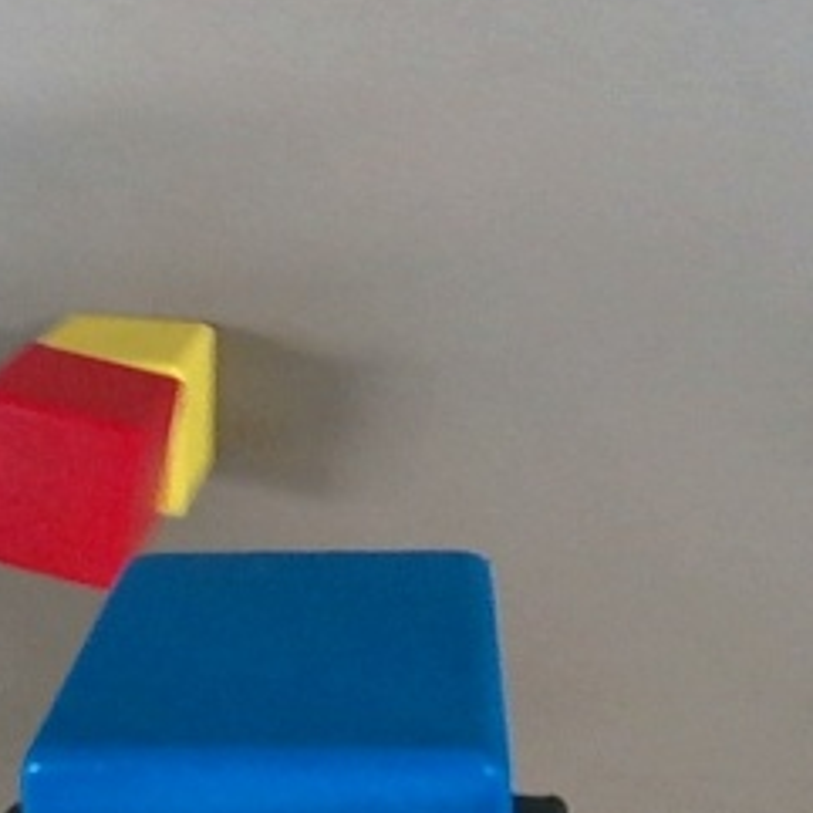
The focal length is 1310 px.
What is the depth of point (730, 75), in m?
0.40
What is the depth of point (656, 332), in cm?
42.2
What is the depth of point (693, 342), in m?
0.42
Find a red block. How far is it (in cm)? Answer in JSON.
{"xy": [65, 430], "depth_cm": 34.1}
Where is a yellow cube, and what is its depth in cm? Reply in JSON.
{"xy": [177, 352], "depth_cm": 40.5}
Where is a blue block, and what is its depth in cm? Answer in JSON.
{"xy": [268, 767], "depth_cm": 13.0}
